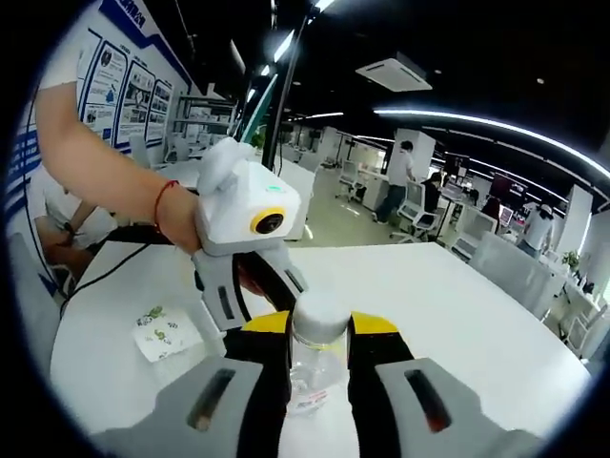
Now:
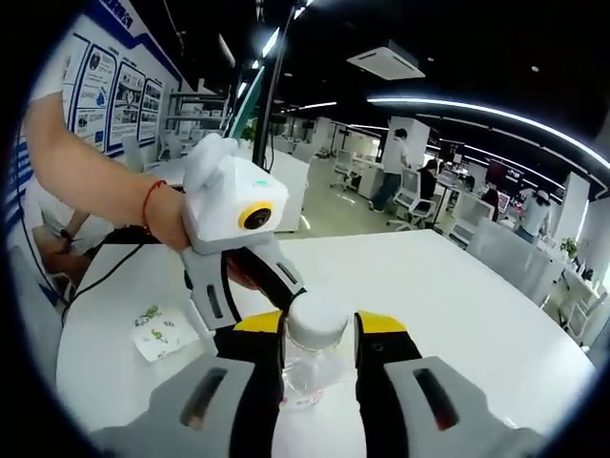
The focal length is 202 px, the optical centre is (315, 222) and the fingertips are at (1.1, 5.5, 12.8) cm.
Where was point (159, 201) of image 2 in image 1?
[172, 201]
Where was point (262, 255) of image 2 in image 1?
[271, 260]
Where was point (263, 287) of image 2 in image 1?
[269, 294]
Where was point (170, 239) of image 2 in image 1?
[181, 239]
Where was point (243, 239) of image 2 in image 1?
[254, 243]
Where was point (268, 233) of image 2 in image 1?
[278, 238]
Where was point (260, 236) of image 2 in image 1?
[271, 241]
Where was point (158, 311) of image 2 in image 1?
[162, 312]
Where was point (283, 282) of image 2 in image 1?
[289, 290]
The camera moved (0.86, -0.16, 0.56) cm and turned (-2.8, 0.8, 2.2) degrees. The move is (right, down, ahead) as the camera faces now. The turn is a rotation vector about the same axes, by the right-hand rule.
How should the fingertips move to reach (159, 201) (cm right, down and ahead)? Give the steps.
Match in image 1: (172, 201)
Lens distortion: too large to triangulate
Estimated depth ≈ 14.9 cm
Right of the camera ≈ -14.9 cm
Down from the camera ≈ -2.0 cm
From the fingertips = (right, down, depth) - fingertips = (-14.9, -2.0, 14.9) - (1.1, 5.5, 12.8) = (-16.0, -7.5, 2.1) cm
If I closed now, would that point be between the fingertips? no
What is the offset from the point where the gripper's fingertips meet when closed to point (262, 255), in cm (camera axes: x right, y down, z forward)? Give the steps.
Match in image 1: (271, 260)
Lens distortion: small
Without the rotation = (271, 260) rotated by (2.8, -0.8, -2.2) degrees = (270, 252)
Shift in x = 270 - 262 = 8 px, too small to triangulate
Estimated depth ≈ 18.0 cm
Right of the camera ≈ -4.9 cm
Down from the camera ≈ 3.0 cm
From the fingertips = (right, down, depth) - fingertips = (-4.9, 3.0, 18.0) - (1.1, 5.5, 12.8) = (-6.0, -2.5, 5.2) cm
If I closed now, would that point be between the fingertips? no
